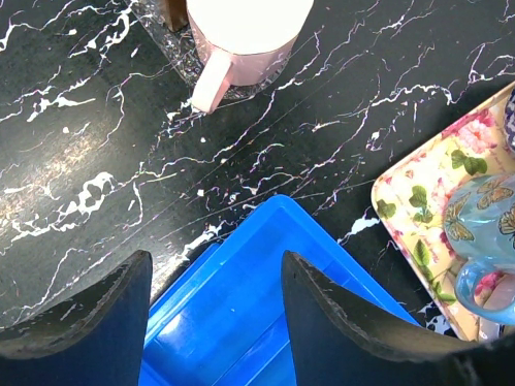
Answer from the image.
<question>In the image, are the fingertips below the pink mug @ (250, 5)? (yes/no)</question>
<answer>yes</answer>
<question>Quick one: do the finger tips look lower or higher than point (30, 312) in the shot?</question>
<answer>higher</answer>
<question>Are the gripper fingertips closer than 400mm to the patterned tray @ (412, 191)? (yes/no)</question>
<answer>yes</answer>
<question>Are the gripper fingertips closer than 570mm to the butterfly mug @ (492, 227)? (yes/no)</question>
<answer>yes</answer>
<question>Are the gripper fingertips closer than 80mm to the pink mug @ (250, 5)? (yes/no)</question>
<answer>no</answer>
